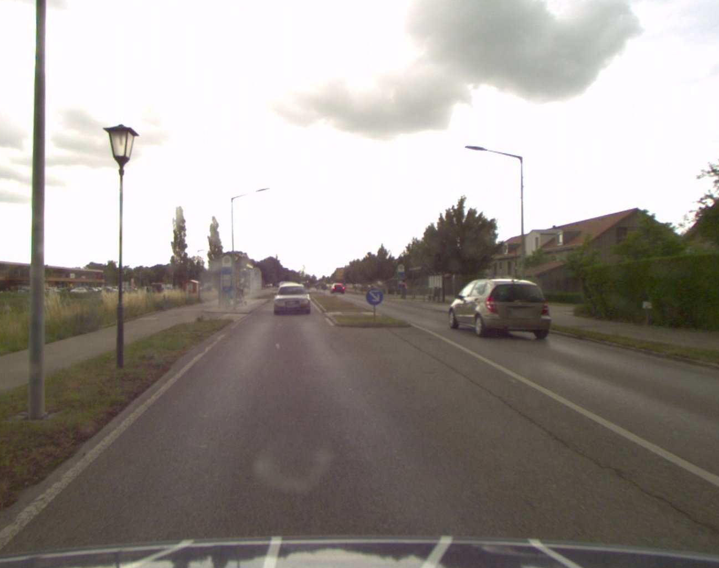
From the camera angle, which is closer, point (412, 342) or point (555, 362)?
point (555, 362)

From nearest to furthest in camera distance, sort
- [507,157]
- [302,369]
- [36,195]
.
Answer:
[36,195] < [302,369] < [507,157]

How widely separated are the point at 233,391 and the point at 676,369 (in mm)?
8210

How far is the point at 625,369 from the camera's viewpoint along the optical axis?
10.2 metres

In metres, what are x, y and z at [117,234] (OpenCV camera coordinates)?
(-4.14, -0.84, 7.93)

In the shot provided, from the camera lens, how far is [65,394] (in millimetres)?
6847

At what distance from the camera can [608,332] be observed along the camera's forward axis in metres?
16.3

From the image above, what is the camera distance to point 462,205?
35161mm

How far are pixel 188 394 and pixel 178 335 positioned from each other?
741cm

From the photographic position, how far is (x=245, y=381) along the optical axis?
8.06 metres

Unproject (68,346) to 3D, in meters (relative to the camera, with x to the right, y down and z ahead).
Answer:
(-8.25, 1.78, 12.91)

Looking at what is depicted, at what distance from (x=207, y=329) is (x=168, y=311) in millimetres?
11590

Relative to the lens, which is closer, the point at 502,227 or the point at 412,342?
the point at 412,342

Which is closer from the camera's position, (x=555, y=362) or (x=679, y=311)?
(x=555, y=362)

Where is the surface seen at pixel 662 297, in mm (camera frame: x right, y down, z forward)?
(8411, 382, 16140)

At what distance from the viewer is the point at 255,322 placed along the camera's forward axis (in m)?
20.3

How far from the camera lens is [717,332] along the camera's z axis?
14781 mm

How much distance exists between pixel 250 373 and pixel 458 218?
90.6 feet

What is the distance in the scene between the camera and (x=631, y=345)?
509 inches

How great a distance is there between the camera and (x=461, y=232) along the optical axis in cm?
3351

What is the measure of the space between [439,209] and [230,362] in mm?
27573

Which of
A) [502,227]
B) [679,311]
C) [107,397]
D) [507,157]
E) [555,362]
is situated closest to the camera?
[107,397]

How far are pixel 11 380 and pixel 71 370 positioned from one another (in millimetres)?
1018
